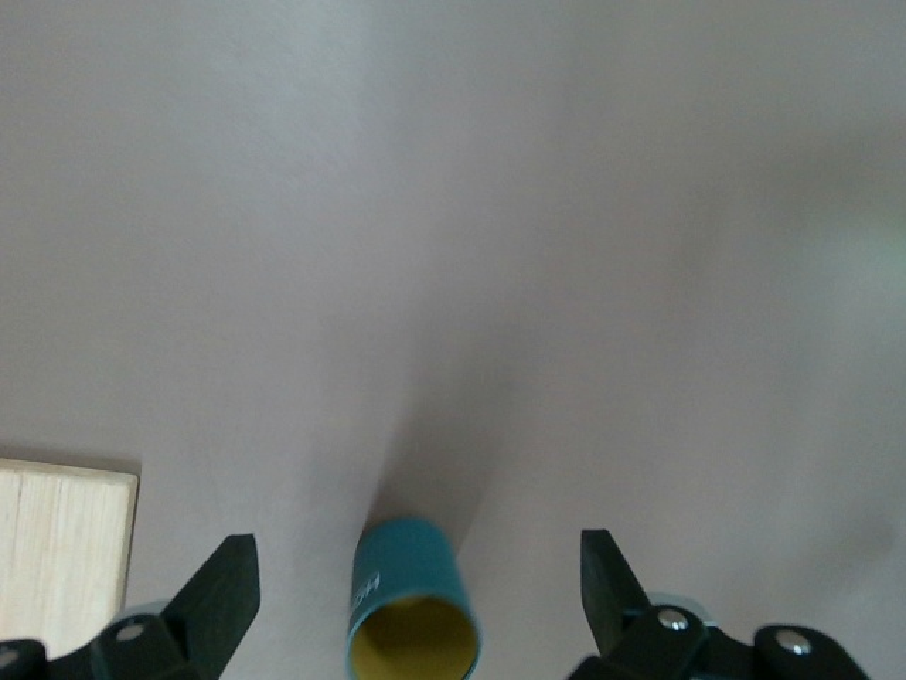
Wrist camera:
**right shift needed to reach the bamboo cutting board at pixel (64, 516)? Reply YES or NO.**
NO

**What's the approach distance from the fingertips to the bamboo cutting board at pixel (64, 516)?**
0.177 meters

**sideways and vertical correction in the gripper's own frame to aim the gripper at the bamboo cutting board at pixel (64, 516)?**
0.238 meters left and 0.072 meters down

